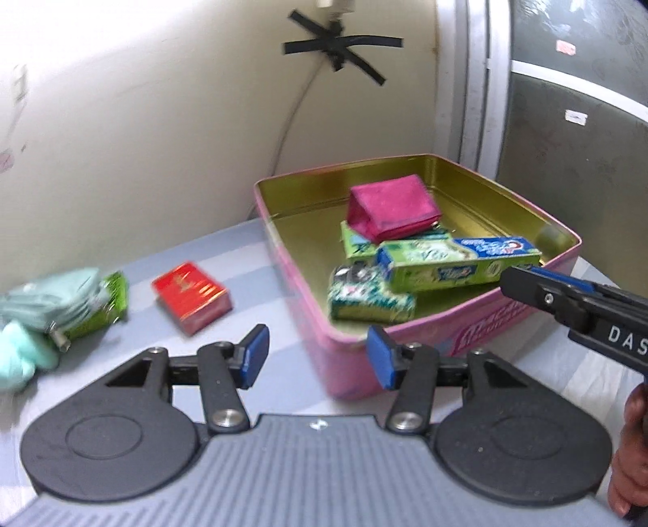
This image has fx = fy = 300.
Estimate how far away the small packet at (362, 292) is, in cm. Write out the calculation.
Physical size ~ 7.8 cm
Endpoints: (328, 289), (416, 297)
Size in the image = sqrt((416 - 328)**2 + (297 - 289)**2) = 88 px
Distance = focal length * physical size / size in the image = 300 * 7.8 / 88 = 26.6 cm
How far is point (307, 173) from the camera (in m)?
0.413
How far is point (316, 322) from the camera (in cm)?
18.3
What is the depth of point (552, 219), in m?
0.271
